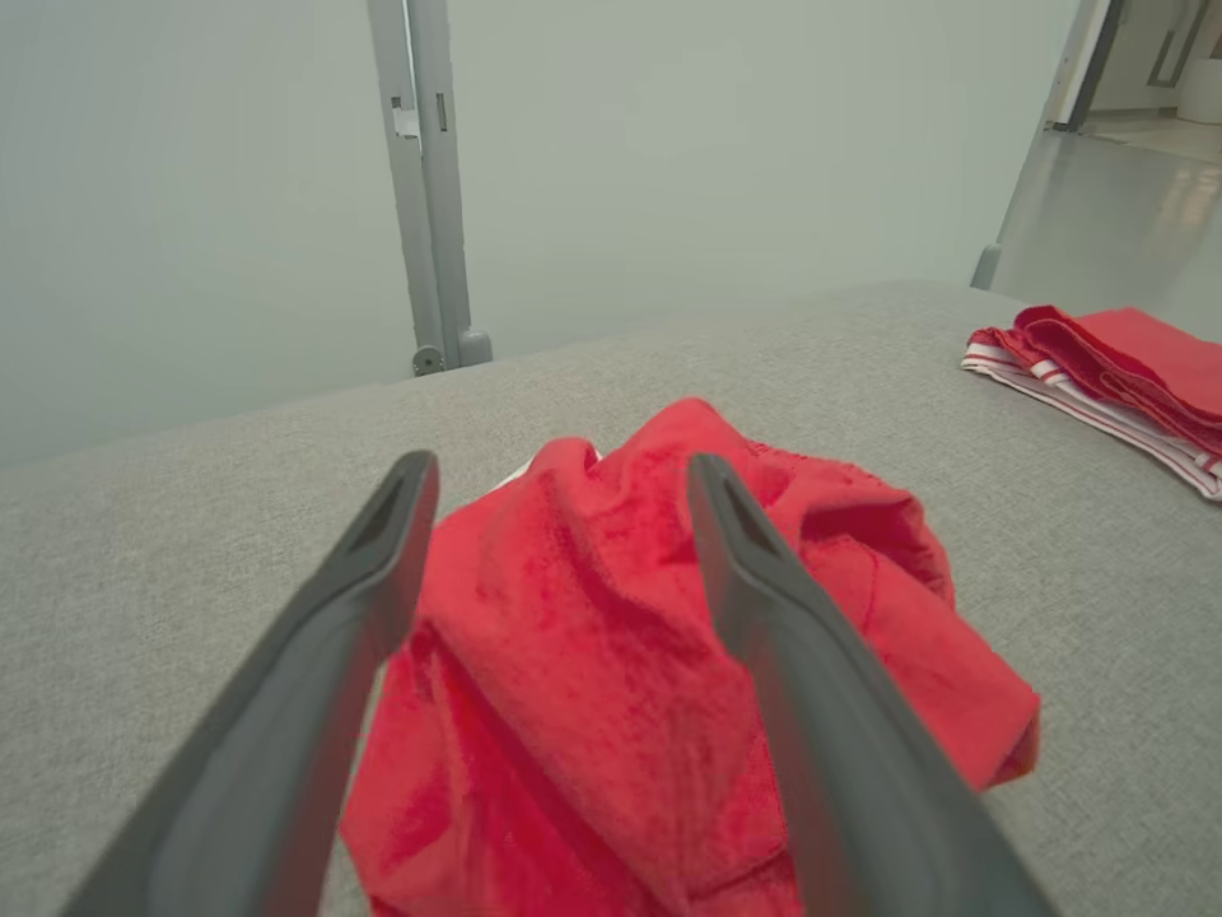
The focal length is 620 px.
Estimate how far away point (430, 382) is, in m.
0.42
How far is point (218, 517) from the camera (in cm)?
29.1
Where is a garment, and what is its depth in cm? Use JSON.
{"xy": [563, 791], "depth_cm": 13.6}
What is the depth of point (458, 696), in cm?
16.9
